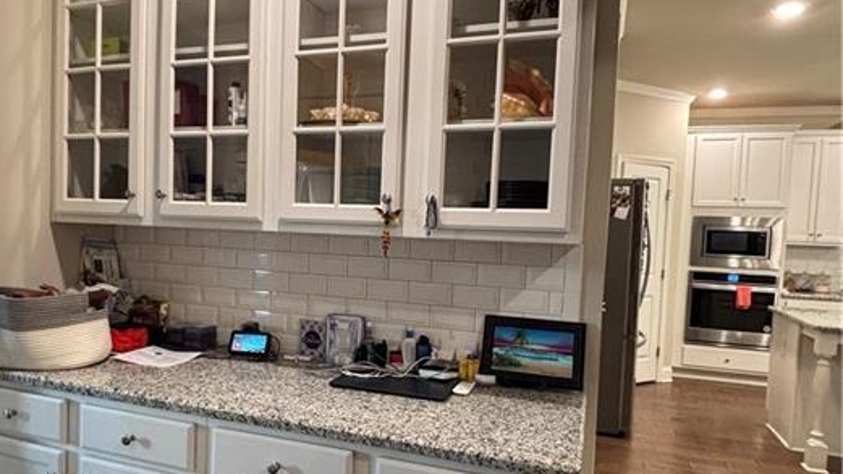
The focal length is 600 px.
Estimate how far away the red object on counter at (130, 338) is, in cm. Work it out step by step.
Edge pixels: (111, 339), (149, 339)
Real size ≈ 14.2 cm
Size in the image = 149 − 111 = 38 px
Depth = focal length × real size / size in the image = 600 × 14.2 / 38 = 224.2 cm
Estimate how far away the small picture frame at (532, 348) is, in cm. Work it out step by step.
Edge pixels: (480, 352), (585, 352)
Real size ≈ 32.7 cm
Size in the image = 585 − 480 = 105 px
Depth = focal length × real size / size in the image = 600 × 32.7 / 105 = 186.9 cm
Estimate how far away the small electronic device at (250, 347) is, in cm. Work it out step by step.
Edge pixels: (228, 343), (278, 347)
Real size ≈ 17.9 cm
Size in the image = √((278 − 228)² + (347 − 343)²) = 50 px
Depth = focal length × real size / size in the image = 600 × 17.9 / 50 = 214.8 cm
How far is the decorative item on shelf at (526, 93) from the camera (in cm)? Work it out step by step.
Edge pixels: (517, 59), (517, 120)
Real size ≈ 17.4 cm
Size in the image = 120 − 59 = 61 px
Depth = focal length × real size / size in the image = 600 × 17.4 / 61 = 171.1 cm
